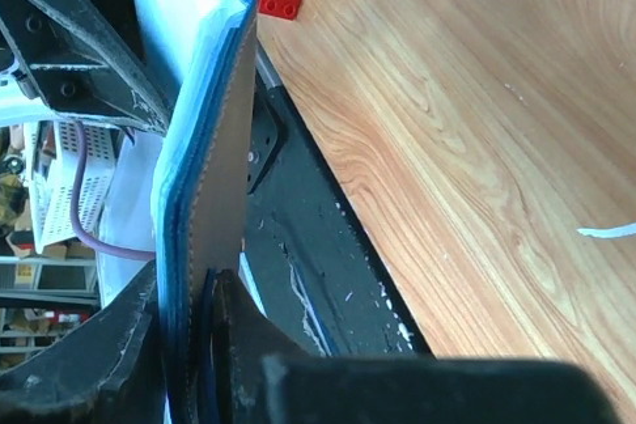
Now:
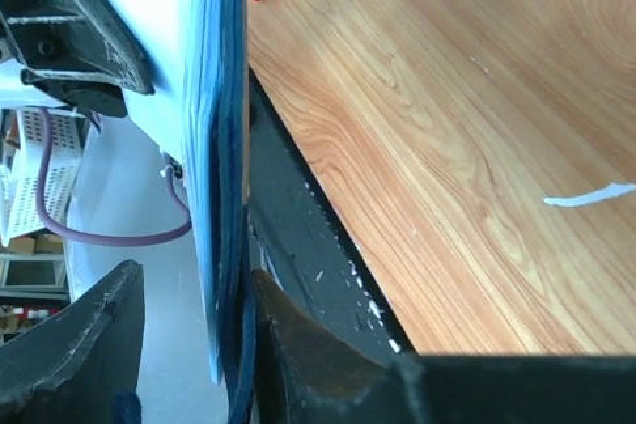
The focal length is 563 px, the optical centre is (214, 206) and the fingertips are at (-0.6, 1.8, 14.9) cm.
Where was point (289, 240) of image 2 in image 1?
[320, 259]
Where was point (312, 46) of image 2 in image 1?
[345, 67]
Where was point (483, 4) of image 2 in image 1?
[519, 32]
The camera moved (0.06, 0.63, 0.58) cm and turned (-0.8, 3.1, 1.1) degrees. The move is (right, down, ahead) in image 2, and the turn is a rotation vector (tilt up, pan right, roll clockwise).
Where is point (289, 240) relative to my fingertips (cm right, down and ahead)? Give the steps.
In image 1: (320, 259)
Lens distortion: small
With the camera's turn undone = (320, 259) rotated by (0.8, -3.1, -1.1) degrees = (290, 249)
Shift in y = 249 - 240 = 9 px, too small to triangulate
Estimated depth ≈ 38.4 cm
Right of the camera = (x - centre x) · depth / focal length = (289 - 214) · 38.4 / 563 = 5.1 cm
Down from the camera = (y - centre y) · depth / focal length = (240 - 206) · 38.4 / 563 = 2.3 cm
From the fingertips = (right, down, depth) - fingertips = (5.1, 2.3, 38.4) - (-0.6, 1.8, 14.9) = (5.7, 0.5, 23.5) cm
Would closing now pinch that exact spot? no
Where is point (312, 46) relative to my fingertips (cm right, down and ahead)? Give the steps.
In image 1: (345, 67)
Lens distortion: small
With the camera's turn undone = (345, 67) rotated by (0.8, -3.1, -1.1) degrees = (311, 58)
Shift in y = 58 - 46 = 12 px
Pixels from centre = 58 - 206 = -148 px
Depth = (focal length · move down - pixels from centre · move ahead) / shift = (563 · 0.63 - (-148) · 0.58) / 12 = (354.69 - (-85.84)) / 12 = 440.53 / 12 = 36.7 cm
Right of the camera = (x - centre x) · depth / focal length = (312 - 214) · 36.7 / 563 = 6.4 cm
Down from the camera = (y - centre y) · depth / focal length = (46 - 206) · 36.7 / 563 = -10.4 cm
From the fingertips = (right, down, depth) - fingertips = (6.4, -10.4, 36.7) - (-0.6, 1.8, 14.9) = (7.0, -12.2, 21.8) cm
Would closing now pinch that exact spot? no
